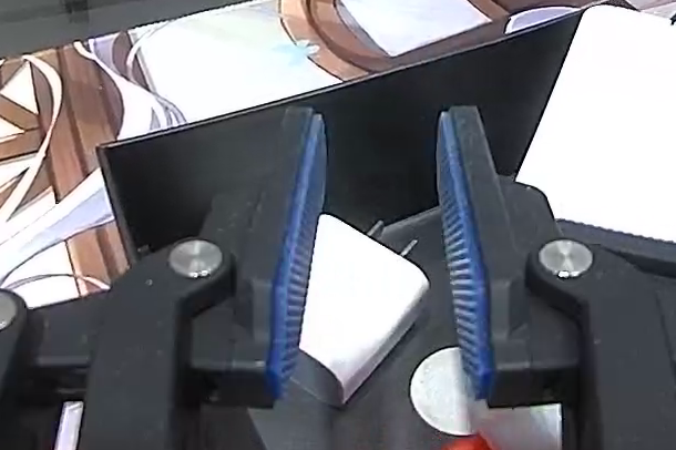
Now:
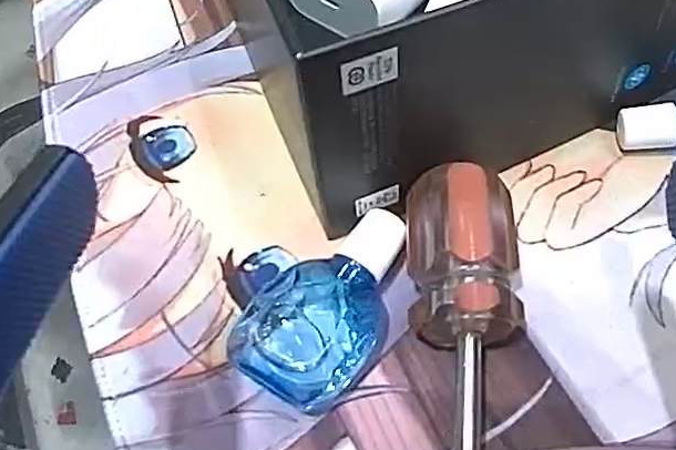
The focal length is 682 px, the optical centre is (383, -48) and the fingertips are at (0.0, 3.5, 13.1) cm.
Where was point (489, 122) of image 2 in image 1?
out of view
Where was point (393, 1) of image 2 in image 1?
[354, 359]
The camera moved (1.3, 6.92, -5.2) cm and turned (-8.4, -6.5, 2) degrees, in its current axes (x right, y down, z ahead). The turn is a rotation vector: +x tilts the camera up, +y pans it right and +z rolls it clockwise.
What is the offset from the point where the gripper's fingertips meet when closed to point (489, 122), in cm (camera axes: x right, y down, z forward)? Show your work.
In image 1: out of view, so can't triangulate
Depth ~ 17.2 cm
Right of the camera = (x - centre x) * depth / focal length = (489 - 383) * 17.2 / 682 = 2.7 cm
Down from the camera = (y - centre y) * depth / focal length = (122 - (-48)) * 17.2 / 682 = 4.3 cm
Offset = (right, down, depth) - fingertips = (2.7, 4.3, 17.2) - (0.0, 3.5, 13.1) = (2.7, 0.8, 4.1) cm
Between the fingers? no
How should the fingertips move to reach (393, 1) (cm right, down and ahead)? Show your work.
In image 1: (354, 359)
Lens distortion: too large to triangulate
Depth ~ 22.2 cm
Right of the camera = (x - centre x) * depth / focal length = (393 - 383) * 22.2 / 682 = 0.3 cm
Down from the camera = (y - centre y) * depth / focal length = (1 - (-48)) * 22.2 / 682 = 1.6 cm
Offset = (right, down, depth) - fingertips = (0.3, 1.6, 22.2) - (0.0, 3.5, 13.1) = (0.3, -1.9, 9.1) cm
Between the fingers? no
